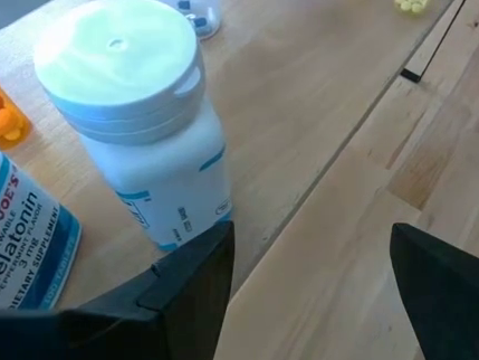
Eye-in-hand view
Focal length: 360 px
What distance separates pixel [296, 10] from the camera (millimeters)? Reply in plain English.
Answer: Looks like 220 millimetres.
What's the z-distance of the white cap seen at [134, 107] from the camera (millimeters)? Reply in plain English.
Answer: I'd estimate 88 millimetres.
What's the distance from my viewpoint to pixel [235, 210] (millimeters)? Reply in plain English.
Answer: 162 millimetres, roughly.
